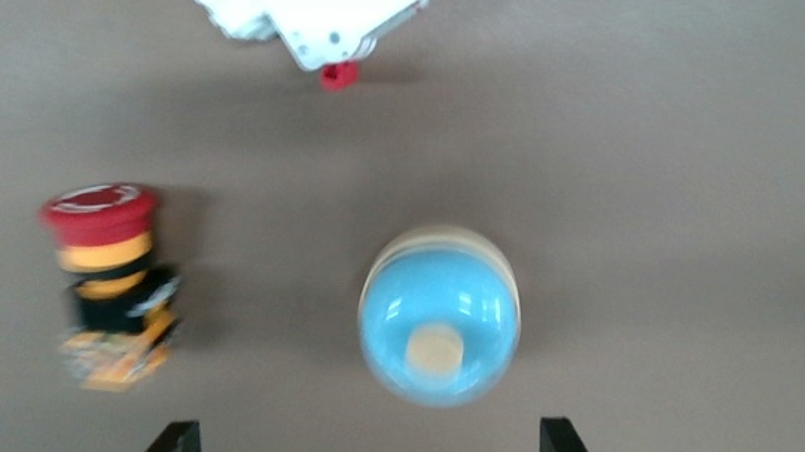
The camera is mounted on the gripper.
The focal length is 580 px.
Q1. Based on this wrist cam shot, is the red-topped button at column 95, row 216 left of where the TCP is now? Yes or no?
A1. Yes

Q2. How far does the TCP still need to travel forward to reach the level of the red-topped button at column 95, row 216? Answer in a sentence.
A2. The along-axis distance from the fingertips to the red-topped button at column 95, row 216 works out to 2.1in.

